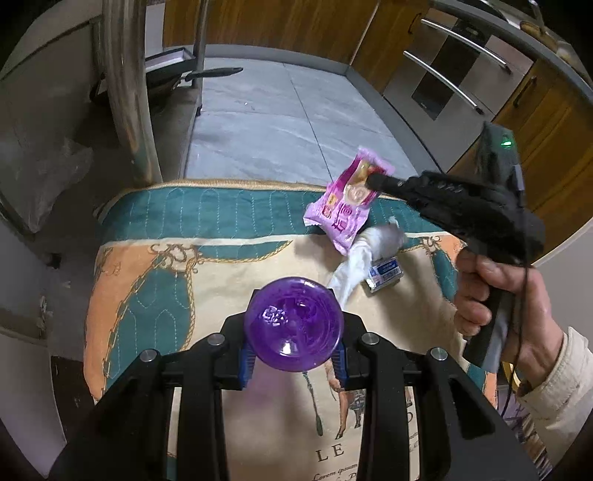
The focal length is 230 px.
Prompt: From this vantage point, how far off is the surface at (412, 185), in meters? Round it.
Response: 0.18 m

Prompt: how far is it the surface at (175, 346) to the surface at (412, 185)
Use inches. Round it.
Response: 10 in

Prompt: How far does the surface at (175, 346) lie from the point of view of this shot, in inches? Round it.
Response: 6 in

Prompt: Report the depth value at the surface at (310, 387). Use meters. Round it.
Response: 0.17 m

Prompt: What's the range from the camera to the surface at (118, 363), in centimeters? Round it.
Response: 13 cm

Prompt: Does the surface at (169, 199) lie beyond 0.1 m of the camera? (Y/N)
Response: Y

